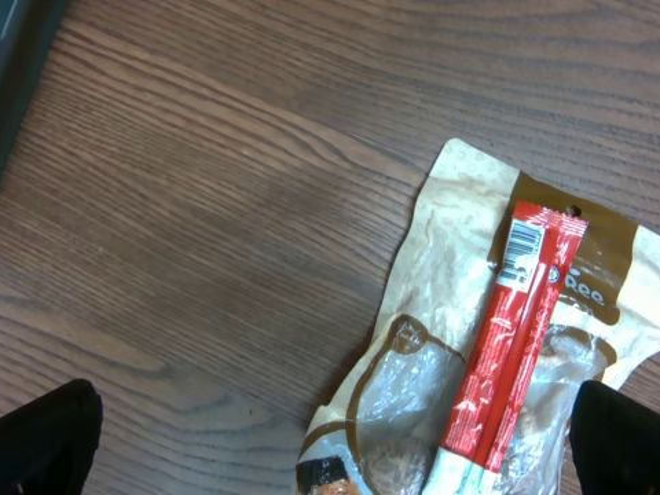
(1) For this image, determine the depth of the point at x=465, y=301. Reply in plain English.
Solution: The depth at the point at x=465, y=301 is 22.7 cm.
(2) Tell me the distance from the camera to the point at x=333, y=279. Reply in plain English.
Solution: In camera coordinates, the point at x=333, y=279 has a depth of 25.7 cm.
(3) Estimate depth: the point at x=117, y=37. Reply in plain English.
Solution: Looking through the camera, the point at x=117, y=37 is about 26.7 cm away.
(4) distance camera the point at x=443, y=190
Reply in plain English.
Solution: The point at x=443, y=190 lies at roughly 24.8 cm from the camera.
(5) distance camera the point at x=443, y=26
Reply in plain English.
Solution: Looking through the camera, the point at x=443, y=26 is about 25.5 cm away.
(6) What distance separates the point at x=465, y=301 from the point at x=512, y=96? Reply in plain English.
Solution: The 3D distance between the point at x=465, y=301 and the point at x=512, y=96 comes to 12.1 cm.
